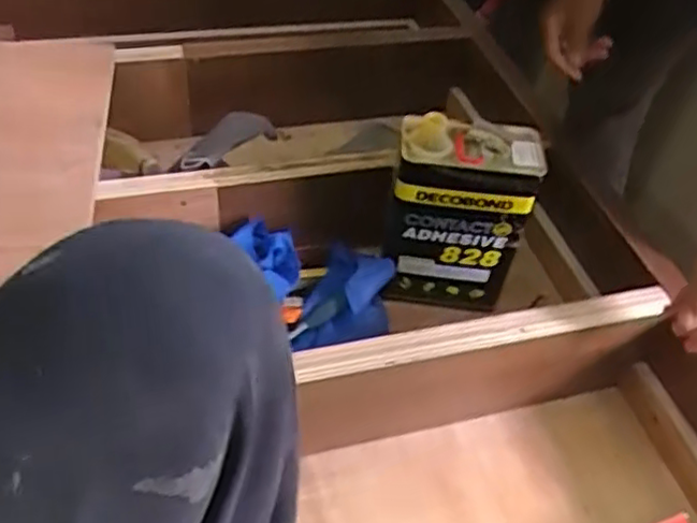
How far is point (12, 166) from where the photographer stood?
82.8cm

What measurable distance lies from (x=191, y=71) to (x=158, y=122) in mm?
101

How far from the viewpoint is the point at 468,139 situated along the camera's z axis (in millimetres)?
791

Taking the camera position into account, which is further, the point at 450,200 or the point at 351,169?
the point at 351,169

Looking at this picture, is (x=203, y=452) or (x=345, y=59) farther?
(x=345, y=59)

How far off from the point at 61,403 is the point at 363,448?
1.875 feet

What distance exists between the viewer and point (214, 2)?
1044mm

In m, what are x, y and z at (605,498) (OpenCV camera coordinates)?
(0.273, 0.252, 0.760)

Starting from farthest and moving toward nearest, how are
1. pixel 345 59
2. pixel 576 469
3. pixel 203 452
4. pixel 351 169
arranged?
1. pixel 345 59
2. pixel 351 169
3. pixel 576 469
4. pixel 203 452

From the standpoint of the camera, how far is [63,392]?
0.274 m

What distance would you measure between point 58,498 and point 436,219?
0.604m

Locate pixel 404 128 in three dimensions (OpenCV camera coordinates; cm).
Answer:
(6.2, -14.8, 79.3)

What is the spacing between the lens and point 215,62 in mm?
997

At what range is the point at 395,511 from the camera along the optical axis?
750mm

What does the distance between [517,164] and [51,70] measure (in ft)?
1.905

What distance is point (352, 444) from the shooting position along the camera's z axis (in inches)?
31.81

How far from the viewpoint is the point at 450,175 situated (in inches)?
30.10

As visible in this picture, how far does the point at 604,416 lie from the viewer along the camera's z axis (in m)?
0.815

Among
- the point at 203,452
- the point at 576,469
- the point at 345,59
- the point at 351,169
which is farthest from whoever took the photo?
the point at 345,59

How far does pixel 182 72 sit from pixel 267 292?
2.581ft

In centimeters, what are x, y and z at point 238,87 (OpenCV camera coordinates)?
(-16.8, -26.7, 109.2)

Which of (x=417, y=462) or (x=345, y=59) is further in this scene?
(x=345, y=59)

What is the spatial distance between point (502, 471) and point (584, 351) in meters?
0.160
